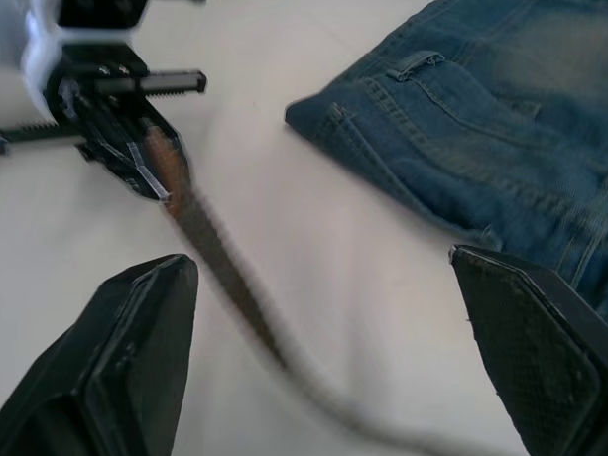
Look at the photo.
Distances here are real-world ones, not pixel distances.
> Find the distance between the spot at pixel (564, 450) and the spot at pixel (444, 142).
~22.8 cm.
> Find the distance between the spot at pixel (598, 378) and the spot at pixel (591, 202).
~21.6 cm.
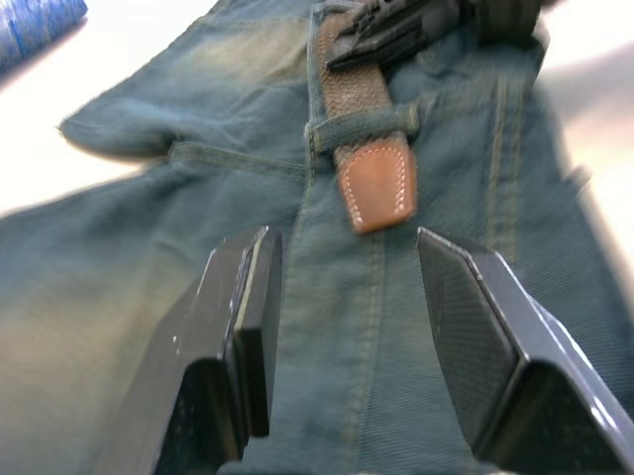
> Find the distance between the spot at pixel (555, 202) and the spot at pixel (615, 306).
~4.6 cm.
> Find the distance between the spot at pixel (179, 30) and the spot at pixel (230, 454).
~47.3 cm.
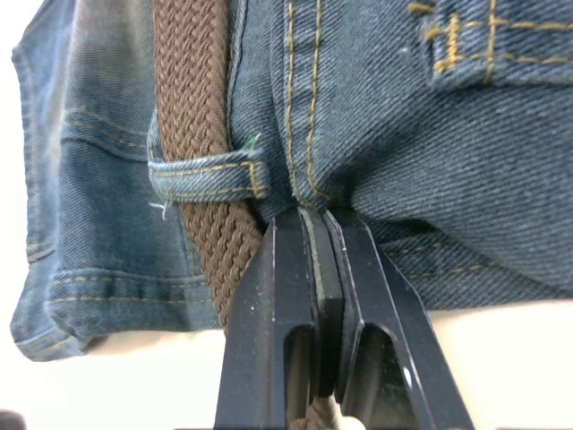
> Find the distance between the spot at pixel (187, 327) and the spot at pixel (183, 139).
~6.4 cm.
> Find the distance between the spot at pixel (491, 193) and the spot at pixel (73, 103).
~15.6 cm.
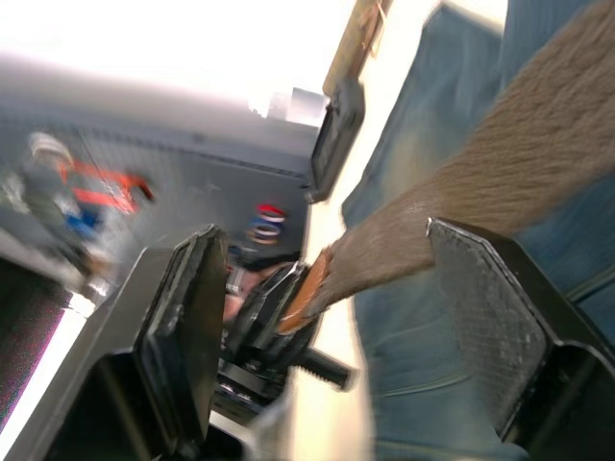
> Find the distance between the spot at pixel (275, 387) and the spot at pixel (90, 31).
~85.7 cm.
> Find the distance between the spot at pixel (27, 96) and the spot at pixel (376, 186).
~90.4 cm.
